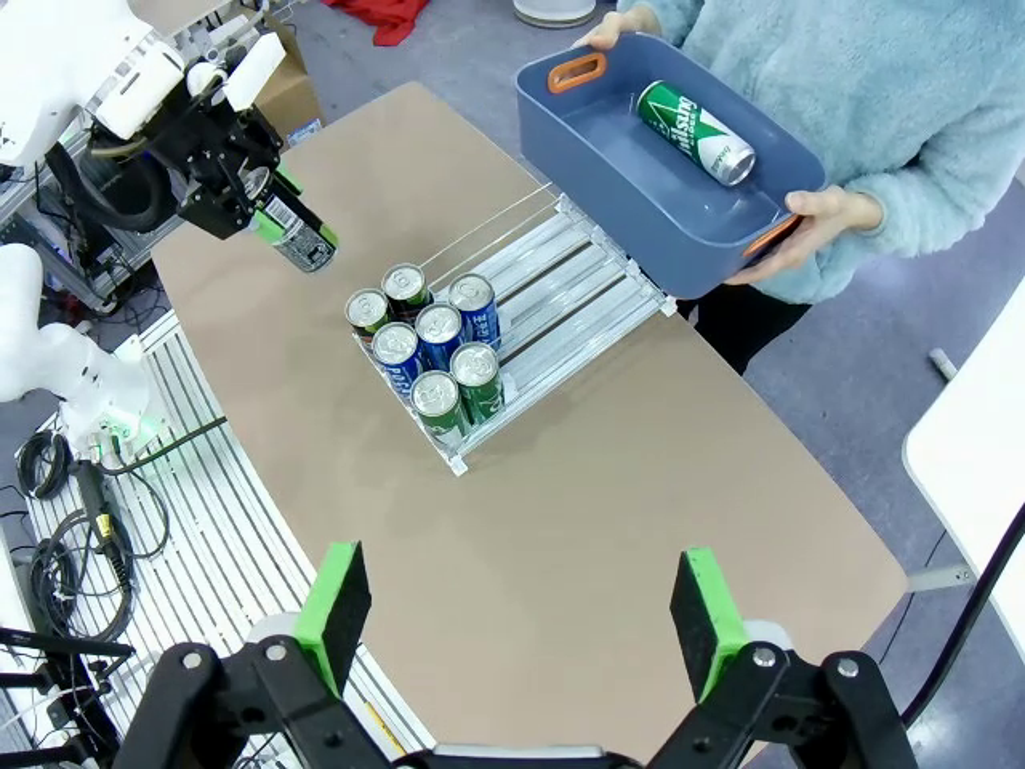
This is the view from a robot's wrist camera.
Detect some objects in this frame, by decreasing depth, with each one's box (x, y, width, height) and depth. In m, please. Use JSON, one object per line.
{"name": "cardboard box", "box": [256, 19, 69, 127], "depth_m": 1.804}
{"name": "white wire rack", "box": [27, 312, 407, 457], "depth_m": 0.813}
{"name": "white wire rack", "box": [421, 186, 255, 290], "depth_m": 0.795}
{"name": "blue soda can", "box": [448, 272, 53, 77], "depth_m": 0.645}
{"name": "blue soda can", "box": [415, 303, 51, 69], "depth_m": 0.630}
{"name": "blue soda can", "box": [372, 322, 52, 75], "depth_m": 0.624}

